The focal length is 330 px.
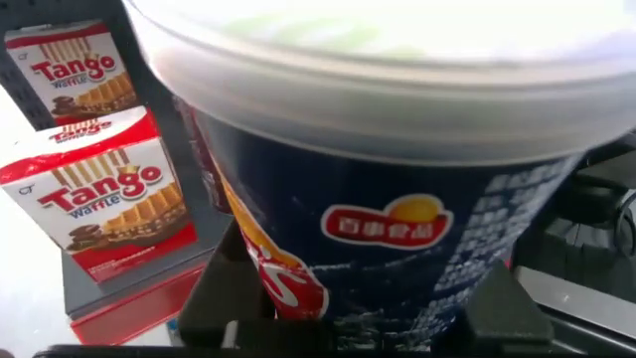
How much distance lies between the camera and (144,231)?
0.935ft

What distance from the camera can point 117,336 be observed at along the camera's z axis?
28.8cm

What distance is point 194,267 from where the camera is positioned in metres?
0.31

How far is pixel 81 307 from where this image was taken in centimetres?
27.3

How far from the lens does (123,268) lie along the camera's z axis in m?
0.29
